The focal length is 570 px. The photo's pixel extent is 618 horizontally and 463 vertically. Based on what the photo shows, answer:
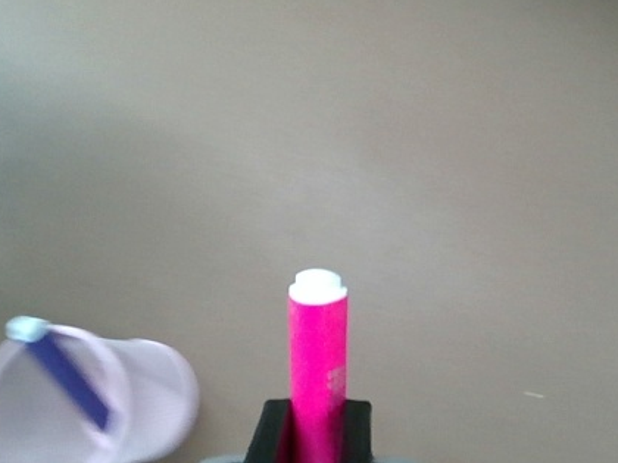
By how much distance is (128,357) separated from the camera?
13.68 inches

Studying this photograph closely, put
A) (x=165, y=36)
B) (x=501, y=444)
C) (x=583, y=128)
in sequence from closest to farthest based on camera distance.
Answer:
(x=501, y=444) < (x=583, y=128) < (x=165, y=36)

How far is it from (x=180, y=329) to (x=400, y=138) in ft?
0.687

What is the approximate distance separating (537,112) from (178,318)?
0.295m

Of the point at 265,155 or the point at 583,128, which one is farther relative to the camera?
the point at 265,155

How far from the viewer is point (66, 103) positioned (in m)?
0.483

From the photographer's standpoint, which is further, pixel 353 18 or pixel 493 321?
pixel 353 18

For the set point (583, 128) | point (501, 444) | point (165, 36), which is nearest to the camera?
point (501, 444)

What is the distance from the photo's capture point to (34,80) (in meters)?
0.496

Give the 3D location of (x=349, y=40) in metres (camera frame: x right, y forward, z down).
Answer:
(0.032, 0.439, -0.148)

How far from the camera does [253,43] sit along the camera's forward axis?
0.457 m

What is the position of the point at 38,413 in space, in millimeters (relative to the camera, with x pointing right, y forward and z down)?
(-149, 328, 101)

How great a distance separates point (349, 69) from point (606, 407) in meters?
0.296

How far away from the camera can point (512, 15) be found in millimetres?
413

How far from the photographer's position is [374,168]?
0.410m

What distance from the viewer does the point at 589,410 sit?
341mm

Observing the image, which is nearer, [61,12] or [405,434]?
[405,434]

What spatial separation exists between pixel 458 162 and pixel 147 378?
9.82 inches

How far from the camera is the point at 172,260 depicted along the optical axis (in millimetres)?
428

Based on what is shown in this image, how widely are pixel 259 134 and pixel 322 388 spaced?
0.314 meters

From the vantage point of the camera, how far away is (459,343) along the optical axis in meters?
0.368

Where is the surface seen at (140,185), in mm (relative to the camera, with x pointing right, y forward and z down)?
(-128, 449, -35)

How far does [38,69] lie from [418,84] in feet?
1.048
